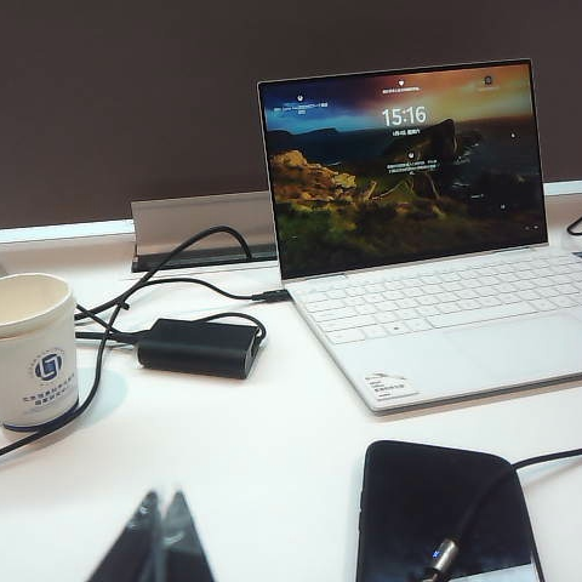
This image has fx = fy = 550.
1. Moving from the paper cup at pixel [22, 352] to the charger plug at pixel [443, 557], does the horizontal pixel coordinate increase?
yes
2. Suppose the paper cup at pixel [22, 352] stays put and the charger plug at pixel [443, 557] gets nudged away from it. Seen from the camera, does the charger plug at pixel [443, 557] slide left or right?
right
3. From which side should air be blown at the phone at pixel [428, 511] to move it toward the photo's middle, right or left?
right
